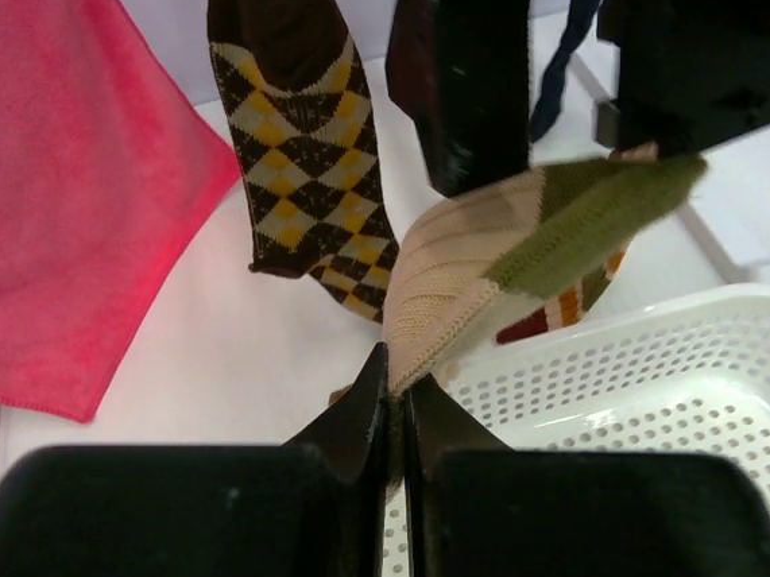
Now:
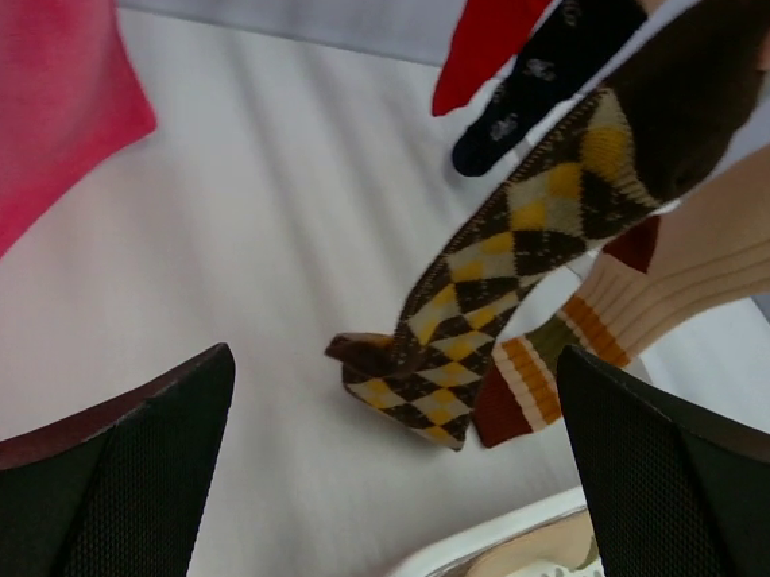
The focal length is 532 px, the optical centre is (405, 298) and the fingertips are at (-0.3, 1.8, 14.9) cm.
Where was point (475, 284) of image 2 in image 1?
[298, 194]
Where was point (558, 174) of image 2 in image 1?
[254, 100]
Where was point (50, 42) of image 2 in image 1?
[156, 140]
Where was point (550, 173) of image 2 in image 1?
[248, 101]
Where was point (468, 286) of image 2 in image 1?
[297, 197]
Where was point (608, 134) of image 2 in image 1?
[248, 64]
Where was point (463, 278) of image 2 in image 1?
[286, 192]
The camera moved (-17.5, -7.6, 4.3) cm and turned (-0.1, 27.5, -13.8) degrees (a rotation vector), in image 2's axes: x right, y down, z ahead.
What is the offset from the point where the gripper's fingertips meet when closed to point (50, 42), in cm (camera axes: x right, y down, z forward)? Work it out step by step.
In image 1: (156, 140)
Lens distortion: small
Without the rotation = (156, 140) rotated by (0.1, -27.5, 13.8) degrees = (-205, -52)
Shift in x = -205 - 50 = -255 px
Pixels from centre = -205 - 405 = -610 px
Depth = (focal length × move right - pixels from centre × move ahead) / shift = (532 × (-17.5) - (-610) × 4.3) / (-255) = (-9310 - (-2623)) / (-255) = -6687 / (-255) = 26.2 cm
Right of the camera ≈ -17.8 cm
Down from the camera ≈ -12.8 cm
Offset = (right, down, depth) - fingertips = (-17.8, -12.8, 26.2) - (-0.3, 1.8, 14.9) = (-17.5, -14.6, 11.3) cm
Between the fingers? no
